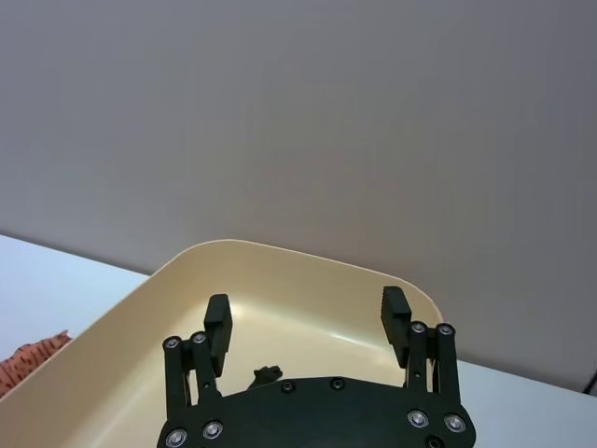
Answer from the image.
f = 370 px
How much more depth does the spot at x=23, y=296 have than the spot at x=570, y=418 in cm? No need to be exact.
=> 12 cm
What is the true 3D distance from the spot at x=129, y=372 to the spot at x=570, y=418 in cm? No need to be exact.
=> 38 cm
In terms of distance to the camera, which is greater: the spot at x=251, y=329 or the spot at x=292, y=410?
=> the spot at x=251, y=329
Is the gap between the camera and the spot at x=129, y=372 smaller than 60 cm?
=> yes
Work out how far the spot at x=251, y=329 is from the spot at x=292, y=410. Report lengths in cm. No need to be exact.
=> 28 cm
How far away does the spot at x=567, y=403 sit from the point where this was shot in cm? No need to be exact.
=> 32 cm
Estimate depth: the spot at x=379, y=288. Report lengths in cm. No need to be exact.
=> 34 cm
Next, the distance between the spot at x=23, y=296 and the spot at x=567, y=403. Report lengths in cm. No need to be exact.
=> 57 cm
